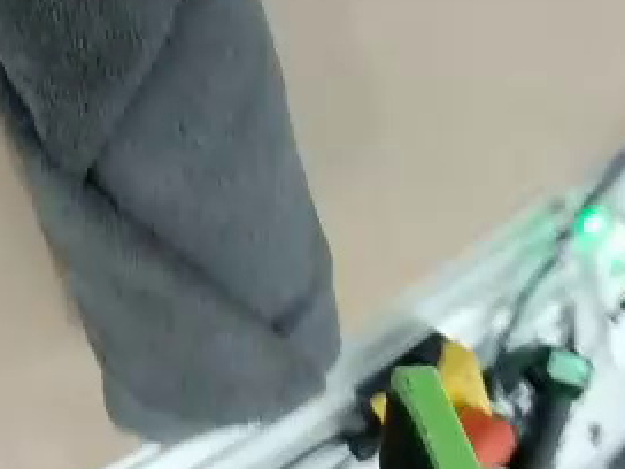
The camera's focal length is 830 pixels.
Q: Need depth of the spot at column 348, row 320 from the camera. In inches, please.
A: 13.8 inches
Q: hey which is further back, the grey towel seen at column 122, row 58 or the spot at column 327, row 311
A: the spot at column 327, row 311
Q: Which of the two, the spot at column 593, row 385 or the spot at column 387, row 293, is further from the camera?
A: the spot at column 593, row 385
Q: Does the spot at column 350, row 325 lie beyond 19 inches of the camera?
A: no
